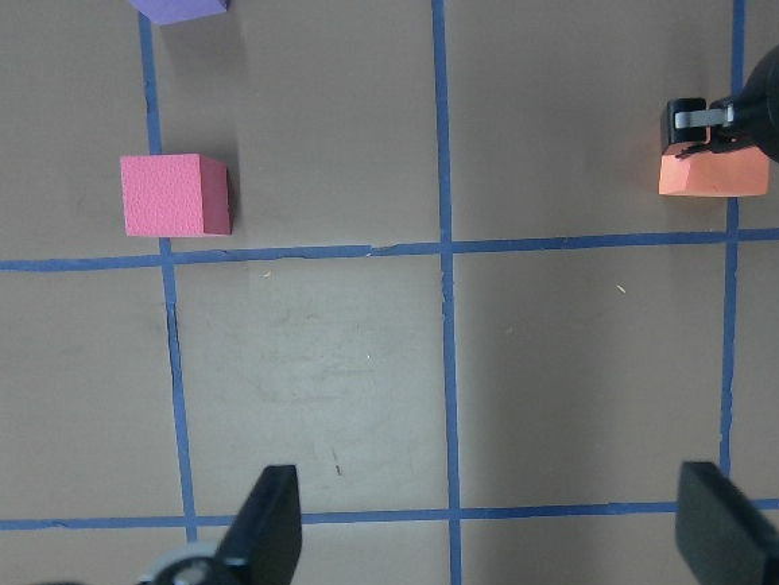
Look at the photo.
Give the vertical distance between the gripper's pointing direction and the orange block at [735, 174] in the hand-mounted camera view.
Looks like 8.1 cm up.
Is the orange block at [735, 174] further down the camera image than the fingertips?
No.
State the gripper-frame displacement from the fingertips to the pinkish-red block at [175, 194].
Should be 21.8 cm to the left, 6.7 cm up and 32.6 cm forward.
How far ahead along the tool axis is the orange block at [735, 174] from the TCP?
The orange block at [735, 174] is 33.1 cm ahead.
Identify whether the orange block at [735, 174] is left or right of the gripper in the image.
For the orange block at [735, 174], it's right.
